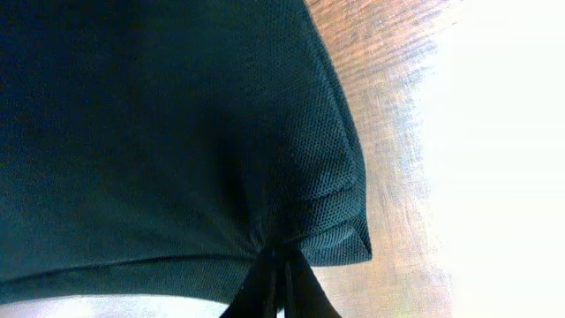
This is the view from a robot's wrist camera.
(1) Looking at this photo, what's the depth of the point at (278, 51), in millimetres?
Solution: About 83 mm
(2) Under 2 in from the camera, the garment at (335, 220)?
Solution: Nope
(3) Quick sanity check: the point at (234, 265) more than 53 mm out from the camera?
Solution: Yep
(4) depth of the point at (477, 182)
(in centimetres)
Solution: About 9.4 cm
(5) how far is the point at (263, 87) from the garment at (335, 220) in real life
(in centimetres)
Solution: About 5.1 cm
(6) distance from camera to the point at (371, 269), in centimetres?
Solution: About 12.4 cm
